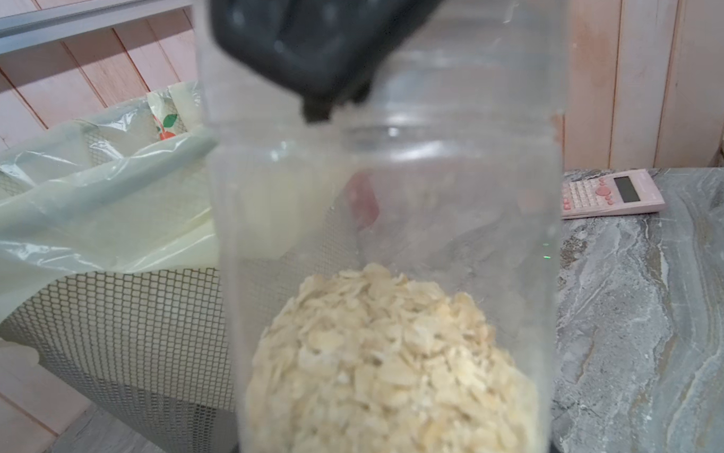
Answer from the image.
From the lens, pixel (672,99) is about 483 mm away.
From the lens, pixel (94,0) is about 492 mm away.
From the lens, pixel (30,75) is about 475 mm away.
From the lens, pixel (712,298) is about 314 mm away.
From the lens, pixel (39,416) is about 485 mm away.
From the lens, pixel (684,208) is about 409 mm away.
